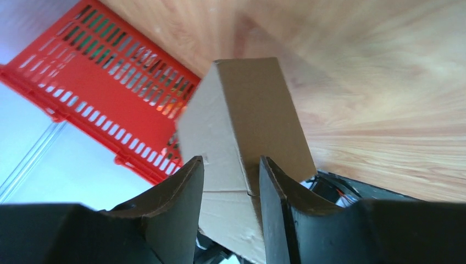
To slide the red basket near (x=105, y=82) to the nearest side edge of the photo, which way should it move, right or left? Return JSON.
=> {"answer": "left"}
Turning the camera which way, left or right, would fail to move the red basket near (x=105, y=82) toward the centre of the frame? Return JSON.
=> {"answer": "right"}
